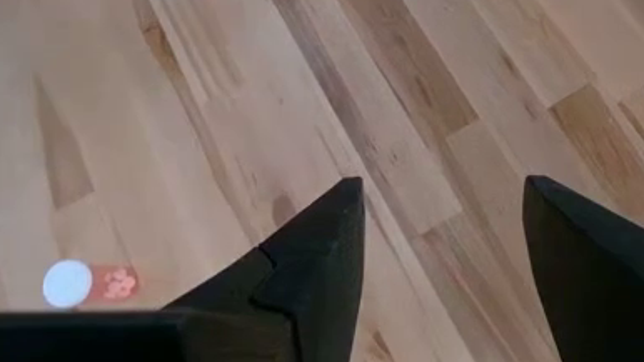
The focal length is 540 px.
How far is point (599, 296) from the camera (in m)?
0.074
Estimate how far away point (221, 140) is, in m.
0.396
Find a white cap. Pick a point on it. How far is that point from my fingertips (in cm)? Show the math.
Where the fingertips would meet: pixel (452, 196), depth ≈ 10.9 cm
White cap: pixel (69, 277), depth ≈ 31.3 cm
Forward = object depth − fingertip depth = 31.3 − 10.9 = 20.4 cm
Right of the fingertips ≈ -20.5 cm
Down from the fingertips ≈ 8.3 cm
Distance = √(forward² + right² + down²) = √(20.4² + (-20.5)² + 8.3²) = 30.1 cm
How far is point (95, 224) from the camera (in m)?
0.383
